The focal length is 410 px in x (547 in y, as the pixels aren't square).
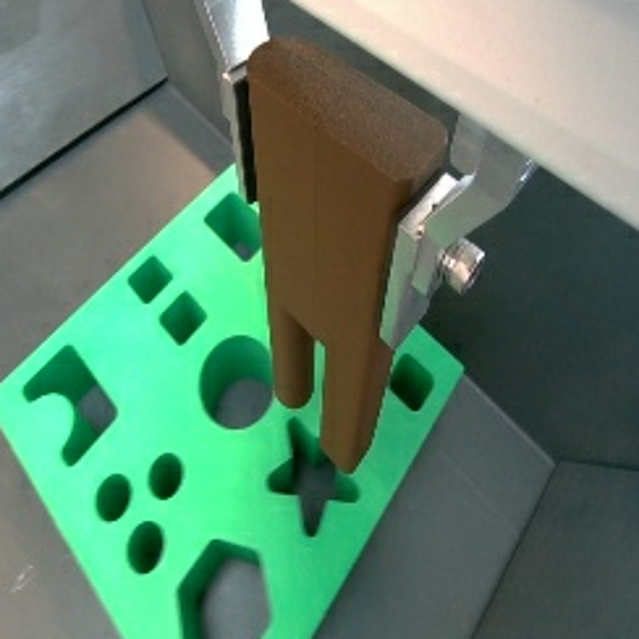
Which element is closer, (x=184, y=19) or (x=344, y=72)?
(x=344, y=72)

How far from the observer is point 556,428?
302 millimetres

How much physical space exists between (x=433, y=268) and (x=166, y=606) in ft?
0.662

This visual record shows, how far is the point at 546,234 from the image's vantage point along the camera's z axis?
26.1 centimetres

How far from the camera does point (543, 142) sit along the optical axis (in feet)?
0.232

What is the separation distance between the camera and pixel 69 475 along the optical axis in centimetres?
24.2

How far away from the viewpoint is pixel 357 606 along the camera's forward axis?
0.267 m

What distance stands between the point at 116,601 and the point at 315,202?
7.91 inches

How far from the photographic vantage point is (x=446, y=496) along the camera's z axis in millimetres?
299

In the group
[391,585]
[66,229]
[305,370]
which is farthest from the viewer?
[66,229]

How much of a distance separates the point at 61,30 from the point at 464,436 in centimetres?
49.0

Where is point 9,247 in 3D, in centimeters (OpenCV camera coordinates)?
(-29.1, -5.1, 37.0)

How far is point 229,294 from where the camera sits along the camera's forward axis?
300 mm

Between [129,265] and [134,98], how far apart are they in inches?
8.84

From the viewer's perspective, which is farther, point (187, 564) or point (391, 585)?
point (391, 585)

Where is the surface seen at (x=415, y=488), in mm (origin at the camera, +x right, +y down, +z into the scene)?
(70, 93, 300)

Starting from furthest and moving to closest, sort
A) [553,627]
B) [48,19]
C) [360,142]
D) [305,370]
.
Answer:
[48,19] > [553,627] > [305,370] > [360,142]

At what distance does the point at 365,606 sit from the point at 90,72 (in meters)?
0.468

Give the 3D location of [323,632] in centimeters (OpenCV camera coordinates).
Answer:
(0.2, 15.1, 26.1)

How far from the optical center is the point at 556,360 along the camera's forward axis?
285mm

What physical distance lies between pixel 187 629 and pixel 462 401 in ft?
0.755

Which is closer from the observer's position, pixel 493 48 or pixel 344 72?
pixel 493 48

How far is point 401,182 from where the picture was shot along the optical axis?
0.333ft
